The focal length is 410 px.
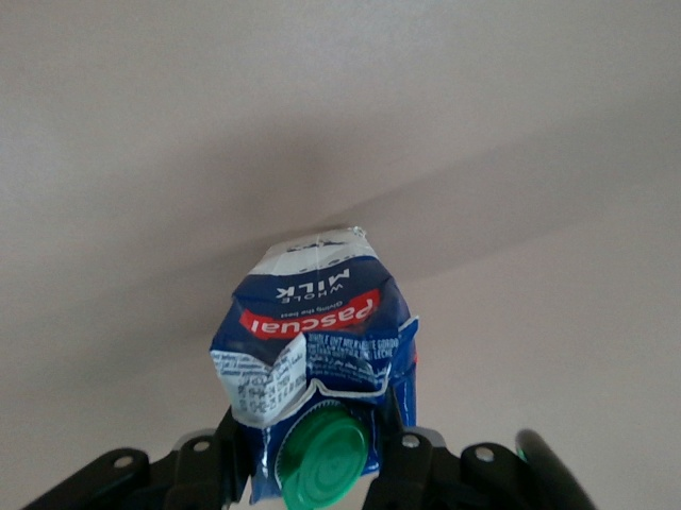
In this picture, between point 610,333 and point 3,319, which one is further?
point 610,333

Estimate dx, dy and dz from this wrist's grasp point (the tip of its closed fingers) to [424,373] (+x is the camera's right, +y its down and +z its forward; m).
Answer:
(0.091, 0.057, 0.247)

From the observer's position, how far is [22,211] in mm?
327

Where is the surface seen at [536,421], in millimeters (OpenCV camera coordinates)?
(211, 180, 445)

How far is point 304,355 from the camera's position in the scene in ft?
0.466

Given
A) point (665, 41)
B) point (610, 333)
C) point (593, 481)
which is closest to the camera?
point (665, 41)

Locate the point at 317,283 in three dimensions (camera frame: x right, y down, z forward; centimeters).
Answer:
(-1.2, 1.2, 19.3)

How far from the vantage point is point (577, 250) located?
1.200 ft

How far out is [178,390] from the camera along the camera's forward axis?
404 millimetres

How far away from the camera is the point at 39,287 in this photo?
0.353 meters

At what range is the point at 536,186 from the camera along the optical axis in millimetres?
341

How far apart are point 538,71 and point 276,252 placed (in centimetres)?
23.8

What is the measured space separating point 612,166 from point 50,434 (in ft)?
1.924

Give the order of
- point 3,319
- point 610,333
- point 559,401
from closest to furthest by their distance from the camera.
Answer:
point 3,319
point 610,333
point 559,401

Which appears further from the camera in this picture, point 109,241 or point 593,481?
point 593,481

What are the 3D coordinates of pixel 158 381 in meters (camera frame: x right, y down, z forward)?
(-0.180, 0.122, 0.398)

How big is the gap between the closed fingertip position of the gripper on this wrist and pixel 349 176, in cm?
20.8

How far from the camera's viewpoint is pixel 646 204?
0.352 metres

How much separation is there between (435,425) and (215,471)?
38.4 cm

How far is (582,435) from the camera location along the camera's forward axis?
458 mm

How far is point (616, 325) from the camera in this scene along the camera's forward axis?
1.315ft

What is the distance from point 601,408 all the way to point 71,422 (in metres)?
0.556

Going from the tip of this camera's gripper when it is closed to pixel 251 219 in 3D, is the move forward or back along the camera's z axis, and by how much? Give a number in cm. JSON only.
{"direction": "forward", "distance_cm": 17.5}

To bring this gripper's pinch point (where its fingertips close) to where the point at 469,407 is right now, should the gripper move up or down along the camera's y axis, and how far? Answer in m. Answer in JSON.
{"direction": "down", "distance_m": 0.099}

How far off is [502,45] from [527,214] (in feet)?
0.444

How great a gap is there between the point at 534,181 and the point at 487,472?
0.959ft
